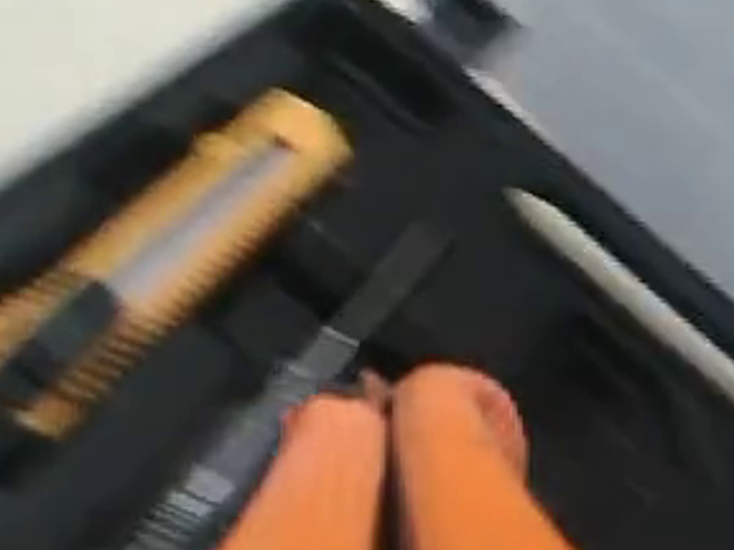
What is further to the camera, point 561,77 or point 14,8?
point 561,77

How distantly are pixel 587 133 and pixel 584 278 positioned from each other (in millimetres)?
187

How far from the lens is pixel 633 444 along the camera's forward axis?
1.167 feet

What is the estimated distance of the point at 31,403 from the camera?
27.0cm

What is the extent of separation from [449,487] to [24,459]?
0.185 metres

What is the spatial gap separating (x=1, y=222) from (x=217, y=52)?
0.317ft

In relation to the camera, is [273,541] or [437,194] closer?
[273,541]

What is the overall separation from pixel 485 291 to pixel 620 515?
0.068m

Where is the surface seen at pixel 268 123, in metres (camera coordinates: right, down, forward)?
(-0.027, -0.042, 0.349)

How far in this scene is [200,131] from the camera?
13.36 inches

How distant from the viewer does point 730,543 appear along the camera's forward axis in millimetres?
345

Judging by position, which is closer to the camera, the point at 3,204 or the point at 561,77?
the point at 3,204

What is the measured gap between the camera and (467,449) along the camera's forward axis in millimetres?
100

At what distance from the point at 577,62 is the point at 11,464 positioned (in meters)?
0.343

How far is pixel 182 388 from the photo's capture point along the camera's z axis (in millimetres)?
290

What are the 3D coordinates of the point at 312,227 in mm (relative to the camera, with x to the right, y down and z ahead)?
(-15, -13, 335)

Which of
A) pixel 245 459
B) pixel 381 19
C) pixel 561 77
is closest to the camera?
pixel 245 459

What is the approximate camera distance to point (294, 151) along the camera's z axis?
0.345 meters

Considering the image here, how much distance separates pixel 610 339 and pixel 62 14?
18.7cm

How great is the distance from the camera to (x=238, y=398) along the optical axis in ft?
0.976

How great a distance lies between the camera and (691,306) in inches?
15.07

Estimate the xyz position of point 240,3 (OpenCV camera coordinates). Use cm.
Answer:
(-4.2, -8.9, 40.7)

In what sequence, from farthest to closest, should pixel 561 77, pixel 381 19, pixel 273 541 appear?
pixel 561 77 → pixel 381 19 → pixel 273 541
